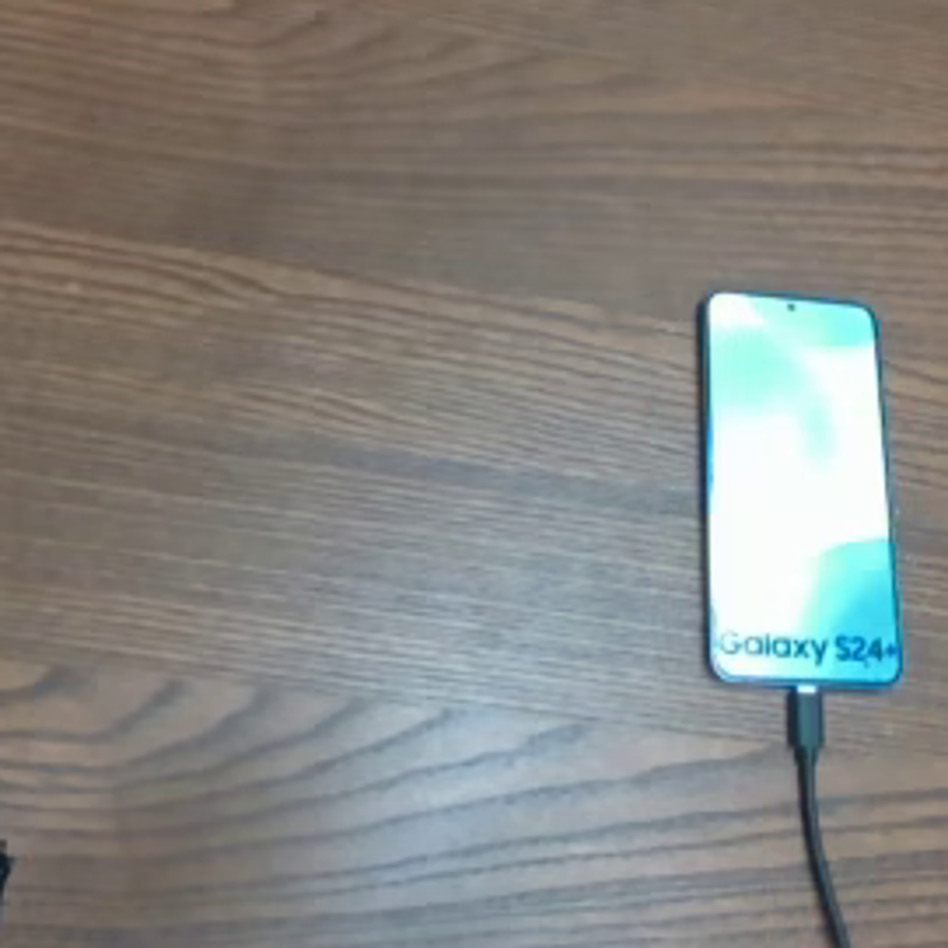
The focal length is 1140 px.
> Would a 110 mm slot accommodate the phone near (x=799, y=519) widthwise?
Yes.
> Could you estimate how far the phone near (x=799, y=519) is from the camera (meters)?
0.446 m.
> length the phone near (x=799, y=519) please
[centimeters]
15.8 cm.
